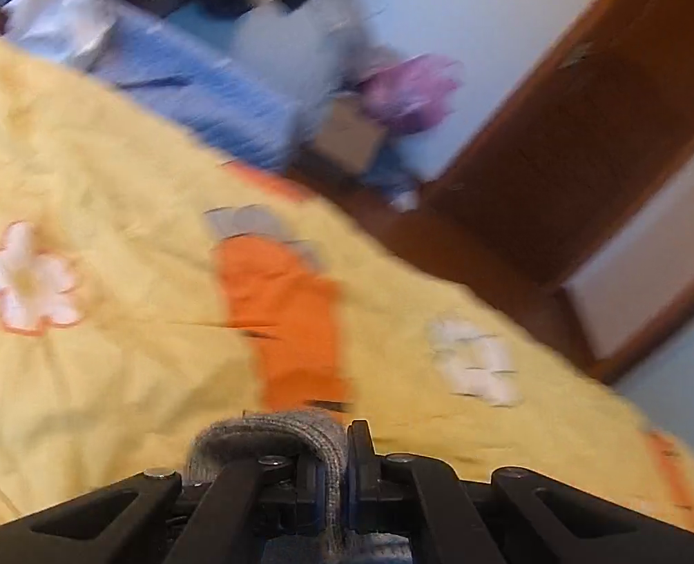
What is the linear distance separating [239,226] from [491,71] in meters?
1.887

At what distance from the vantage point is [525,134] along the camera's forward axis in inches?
80.40

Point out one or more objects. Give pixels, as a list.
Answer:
- grey sock (267, 438)

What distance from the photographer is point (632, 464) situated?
48.0cm

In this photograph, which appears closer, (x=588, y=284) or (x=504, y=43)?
(x=504, y=43)

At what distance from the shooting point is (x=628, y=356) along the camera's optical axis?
1308 millimetres

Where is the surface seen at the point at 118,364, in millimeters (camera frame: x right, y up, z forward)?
(-104, -36, 216)

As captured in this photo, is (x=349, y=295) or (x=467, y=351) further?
(x=467, y=351)

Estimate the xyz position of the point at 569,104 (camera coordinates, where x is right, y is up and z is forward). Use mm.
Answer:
(936, 756, 1948)

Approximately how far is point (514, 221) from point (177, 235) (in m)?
2.193

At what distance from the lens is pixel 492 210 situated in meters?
2.263

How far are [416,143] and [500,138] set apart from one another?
36.0 centimetres

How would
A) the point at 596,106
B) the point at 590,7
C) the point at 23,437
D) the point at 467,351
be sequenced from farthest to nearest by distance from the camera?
the point at 596,106 > the point at 590,7 > the point at 467,351 > the point at 23,437

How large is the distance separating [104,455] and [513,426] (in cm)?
30.6

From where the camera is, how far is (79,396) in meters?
0.196

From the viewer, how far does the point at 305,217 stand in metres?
0.409

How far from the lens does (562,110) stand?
6.451ft

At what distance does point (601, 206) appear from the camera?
2.236 metres
